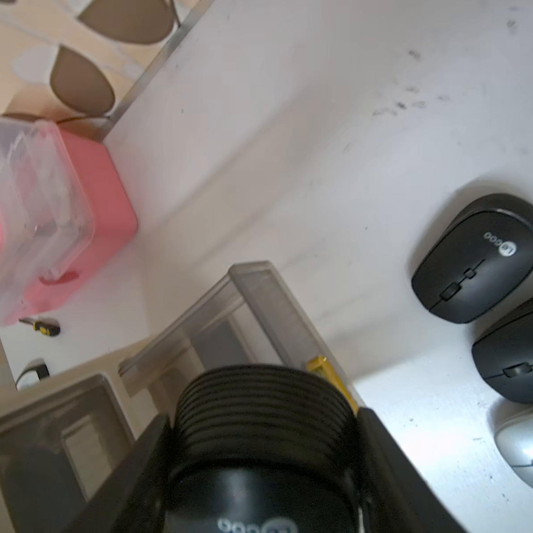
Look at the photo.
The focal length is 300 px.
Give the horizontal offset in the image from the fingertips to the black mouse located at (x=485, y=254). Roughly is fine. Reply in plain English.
Looks like 160 millimetres right.
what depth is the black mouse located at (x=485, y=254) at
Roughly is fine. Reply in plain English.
Estimated at 209 millimetres.
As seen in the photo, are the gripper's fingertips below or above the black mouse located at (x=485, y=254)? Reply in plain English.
In the photo, the gripper's fingertips are below the black mouse located at (x=485, y=254).
